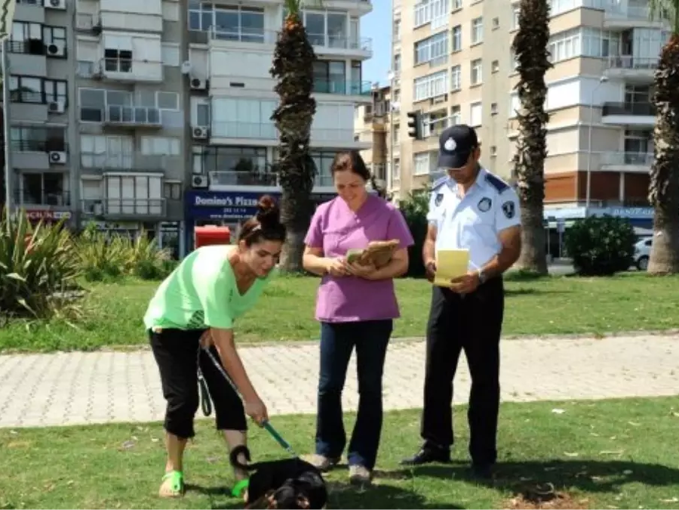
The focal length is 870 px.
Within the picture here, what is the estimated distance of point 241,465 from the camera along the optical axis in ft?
14.3

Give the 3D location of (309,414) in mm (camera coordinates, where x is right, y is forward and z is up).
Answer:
(-227, 6638, -1214)

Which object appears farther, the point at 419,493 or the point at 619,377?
the point at 619,377

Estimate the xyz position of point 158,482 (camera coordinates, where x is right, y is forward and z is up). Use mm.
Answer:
(-975, 4680, -1220)

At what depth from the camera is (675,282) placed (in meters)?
21.8

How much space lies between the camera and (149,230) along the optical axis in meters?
49.4

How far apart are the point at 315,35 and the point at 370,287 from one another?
49.4m

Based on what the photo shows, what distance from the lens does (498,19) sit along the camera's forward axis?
5911 centimetres

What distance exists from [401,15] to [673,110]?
1842 inches

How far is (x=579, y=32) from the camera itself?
52594 millimetres

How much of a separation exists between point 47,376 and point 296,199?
1642cm

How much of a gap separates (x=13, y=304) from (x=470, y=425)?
9.03 metres

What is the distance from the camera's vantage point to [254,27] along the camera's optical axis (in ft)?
168

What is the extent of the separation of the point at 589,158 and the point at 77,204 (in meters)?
30.5

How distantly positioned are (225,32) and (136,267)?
98.3ft

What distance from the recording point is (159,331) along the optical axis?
4.45 meters

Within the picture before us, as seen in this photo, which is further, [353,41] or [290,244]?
[353,41]

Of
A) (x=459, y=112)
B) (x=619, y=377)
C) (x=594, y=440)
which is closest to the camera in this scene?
(x=594, y=440)

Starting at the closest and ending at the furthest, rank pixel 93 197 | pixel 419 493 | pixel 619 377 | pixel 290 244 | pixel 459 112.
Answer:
1. pixel 419 493
2. pixel 619 377
3. pixel 290 244
4. pixel 93 197
5. pixel 459 112

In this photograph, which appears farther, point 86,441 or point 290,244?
point 290,244

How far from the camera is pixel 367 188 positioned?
4941mm

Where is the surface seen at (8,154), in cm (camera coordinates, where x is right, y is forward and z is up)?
(-971, 2557, 294)

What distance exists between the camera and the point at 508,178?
5364 centimetres
